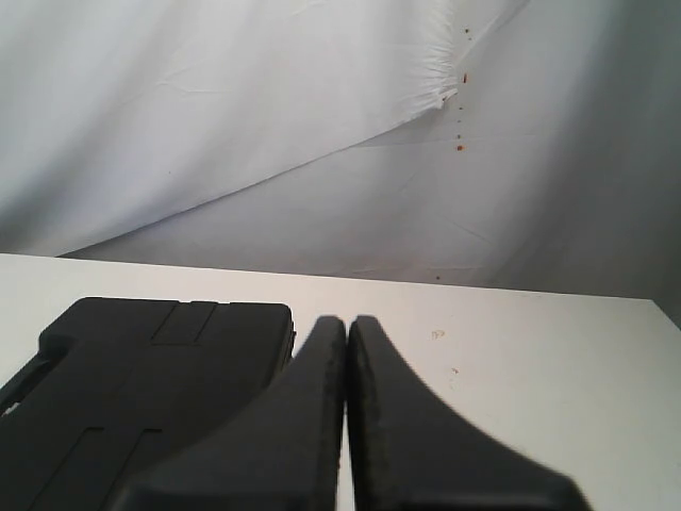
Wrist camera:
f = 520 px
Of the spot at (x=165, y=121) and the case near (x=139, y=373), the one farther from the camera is the spot at (x=165, y=121).
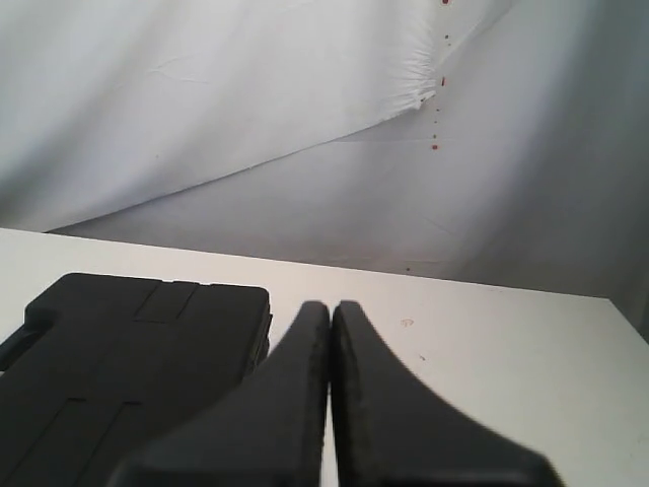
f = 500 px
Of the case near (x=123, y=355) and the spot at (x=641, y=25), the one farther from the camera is the spot at (x=641, y=25).
